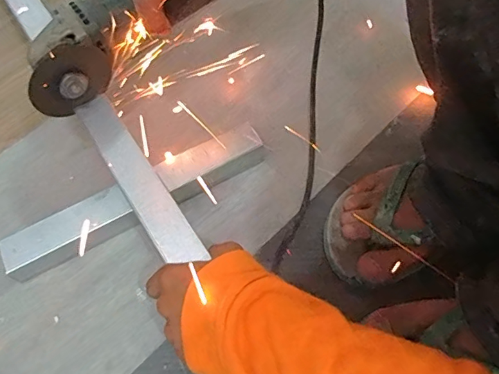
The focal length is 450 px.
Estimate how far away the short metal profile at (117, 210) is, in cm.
49.5
